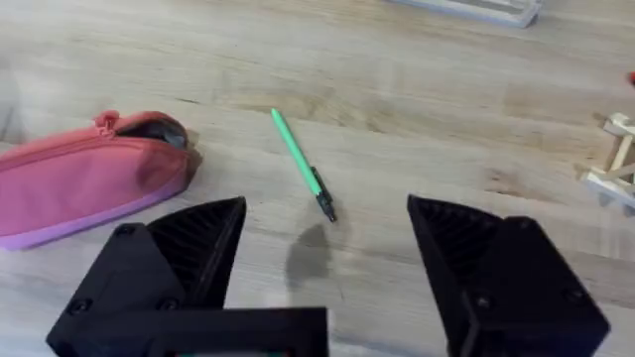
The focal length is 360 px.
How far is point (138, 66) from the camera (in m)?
0.45
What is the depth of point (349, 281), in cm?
37.3
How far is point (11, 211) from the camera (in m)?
0.35
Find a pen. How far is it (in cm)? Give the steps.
Location: (302, 163)
Edges: (272, 108), (336, 219)
Size in pixels = √((336 - 272)² + (219 - 108)²) = 128 px
True size ≈ 14.6 cm
Depth = focal length · true size / size in pixels = 360 · 14.6 / 128 = 41.1 cm
